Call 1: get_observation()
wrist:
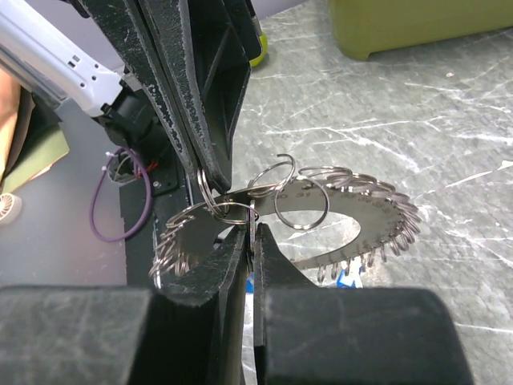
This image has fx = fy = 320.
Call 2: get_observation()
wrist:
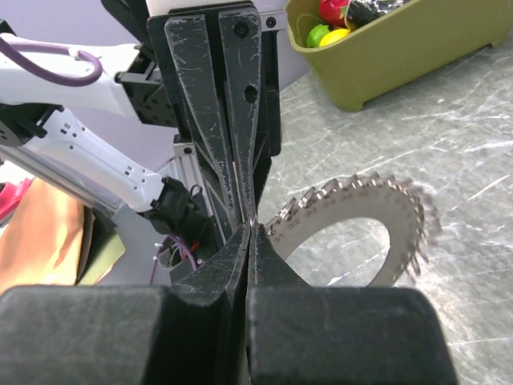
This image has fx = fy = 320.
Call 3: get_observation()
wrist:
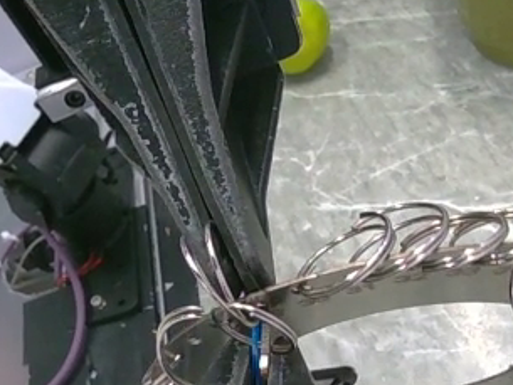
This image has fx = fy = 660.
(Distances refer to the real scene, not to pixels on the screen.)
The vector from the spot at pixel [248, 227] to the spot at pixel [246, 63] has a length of 6.3 cm.
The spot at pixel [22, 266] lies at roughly 63.1 cm from the camera.
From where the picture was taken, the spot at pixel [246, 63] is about 18.4 cm away.
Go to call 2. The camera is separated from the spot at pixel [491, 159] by 44.5 cm.
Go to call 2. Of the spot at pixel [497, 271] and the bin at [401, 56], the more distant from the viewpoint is the bin at [401, 56].
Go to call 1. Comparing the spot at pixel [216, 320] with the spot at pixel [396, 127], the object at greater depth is the spot at pixel [396, 127].
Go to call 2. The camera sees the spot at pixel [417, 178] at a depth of 48.7 cm.
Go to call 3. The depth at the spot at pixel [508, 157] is 54.7 cm.
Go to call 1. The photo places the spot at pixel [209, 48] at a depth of 14.0 cm.
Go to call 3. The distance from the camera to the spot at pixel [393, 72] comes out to 64.7 cm.
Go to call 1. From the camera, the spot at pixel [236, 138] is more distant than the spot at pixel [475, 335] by 21.5 cm.
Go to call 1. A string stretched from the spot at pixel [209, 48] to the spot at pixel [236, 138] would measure 42.4 cm.
